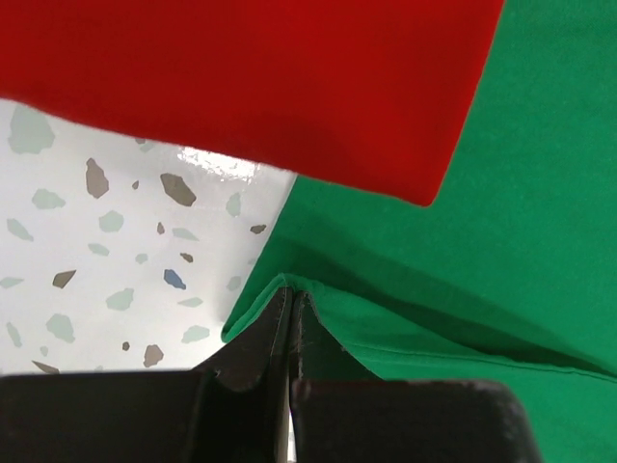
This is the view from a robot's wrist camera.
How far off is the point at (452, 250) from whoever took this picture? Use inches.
8.4 in

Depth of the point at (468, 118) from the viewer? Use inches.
7.2 in

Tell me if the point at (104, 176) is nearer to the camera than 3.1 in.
no

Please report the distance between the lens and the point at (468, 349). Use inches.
9.4 in

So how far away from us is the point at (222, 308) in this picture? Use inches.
9.0 in

